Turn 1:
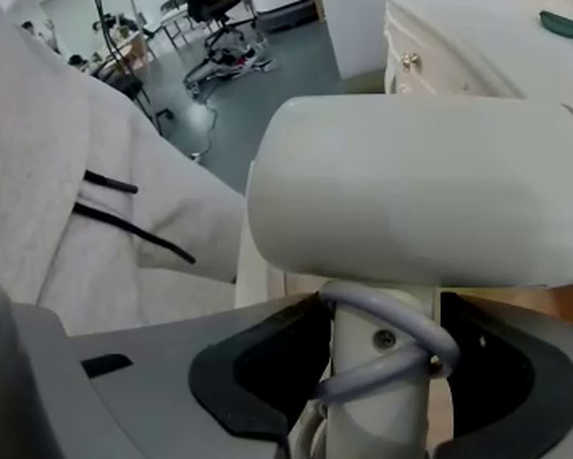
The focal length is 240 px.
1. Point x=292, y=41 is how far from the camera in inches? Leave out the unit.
71.5
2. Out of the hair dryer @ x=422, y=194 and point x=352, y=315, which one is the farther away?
point x=352, y=315
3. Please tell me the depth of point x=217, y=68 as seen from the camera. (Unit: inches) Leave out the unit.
71.0
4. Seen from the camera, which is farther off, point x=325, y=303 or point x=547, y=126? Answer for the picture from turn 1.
point x=325, y=303
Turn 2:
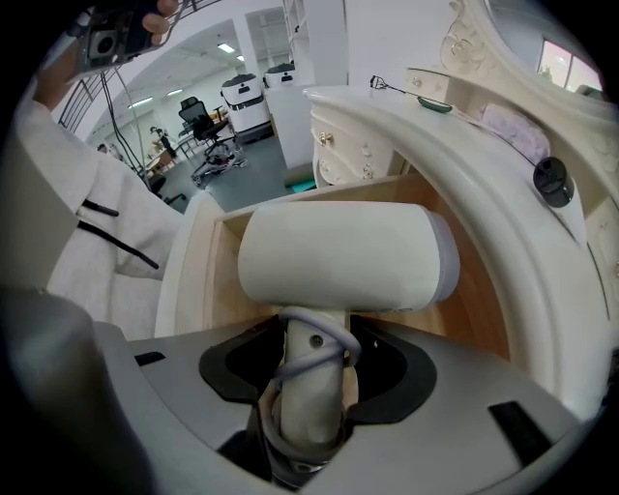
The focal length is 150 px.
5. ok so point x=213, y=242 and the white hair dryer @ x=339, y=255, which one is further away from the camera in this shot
point x=213, y=242
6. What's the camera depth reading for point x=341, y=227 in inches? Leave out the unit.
2.7
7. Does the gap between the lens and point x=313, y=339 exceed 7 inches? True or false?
False.
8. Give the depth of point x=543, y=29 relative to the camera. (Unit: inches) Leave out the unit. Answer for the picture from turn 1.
3.9
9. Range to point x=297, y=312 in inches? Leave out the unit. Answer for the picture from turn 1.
3.4
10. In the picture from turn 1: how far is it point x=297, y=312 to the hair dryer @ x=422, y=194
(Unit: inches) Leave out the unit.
2.3
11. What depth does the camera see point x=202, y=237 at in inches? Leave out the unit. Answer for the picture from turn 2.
4.3
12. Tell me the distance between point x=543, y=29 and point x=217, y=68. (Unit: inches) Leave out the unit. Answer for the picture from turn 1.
86.1
